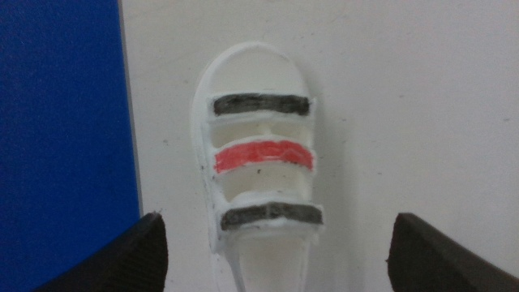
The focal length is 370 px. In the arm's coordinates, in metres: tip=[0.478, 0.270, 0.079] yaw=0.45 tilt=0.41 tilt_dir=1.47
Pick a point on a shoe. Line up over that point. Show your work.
Shoe: pixel (258, 158)
Spot straight below the gripper: (260, 230)
Error right in the picture ≈ 0.001 m
Error up in the picture ≈ 0.027 m
Picture right, in the arm's axes = (cos(yaw), sin(yaw)) = (cos(0.45), sin(0.45)) = (0.900, 0.435)
Picture up, in the arm's axes = (-sin(yaw), cos(yaw)) = (-0.435, 0.900)
Move = error right × picture right + error up × picture up = 0.001 × (0.900, 0.435) + 0.027 × (-0.435, 0.900) = (-0.011, 0.025) m
New position = tip + move = (0.478, 0.270) + (-0.011, 0.025) = (0.467, 0.295) m
Length of the move = √((-0.011)² + 0.025²) = 0.027 m
Lined up to begin with (within 0.02 m)? 0.027 ≥ 0.02, so no
